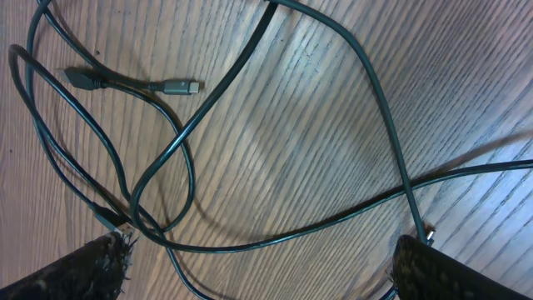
The silvery plug located at (x=180, y=86) lies ahead of the gripper tips, along the gripper axis, by 4.9 in.
In the gripper's frame, the silvery plug located at (x=180, y=86)'s up/down displacement from the approach line is 1.2 in up.
In the left-right direction, the silvery plug located at (x=180, y=86) is displaced from the claw by 2.4 in left.
